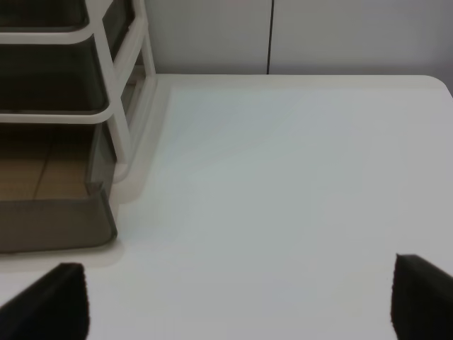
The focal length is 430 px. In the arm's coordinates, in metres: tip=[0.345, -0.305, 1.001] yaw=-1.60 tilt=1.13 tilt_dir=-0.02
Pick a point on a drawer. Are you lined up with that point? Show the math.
Drawer: pixel (57, 168)
Spot straight below the gripper: below the image
Error right in the image ≈ -0.181 m
Error up in the image ≈ 0.265 m
Image right, in the arm's axes = (cos(yaw), sin(yaw)) = (cos(-1.60), sin(-1.60)) = (-0.029, -1.000)
Image up, in the arm's axes = (-sin(yaw), cos(yaw)) = (1.000, -0.029)
Move = error right × image right + error up × image up = -0.181 × (-0.029, -1.000) + 0.265 × (1.000, -0.029) = (0.270, 0.173) m
Goal = tip + move = (0.345, -0.305) + (0.270, 0.173) = (0.615, -0.132) m
Distance to move = √(0.270² + 0.173²) = 0.321 m
Lined up (within 0.02 m)? 0.321 ≥ 0.02, so no
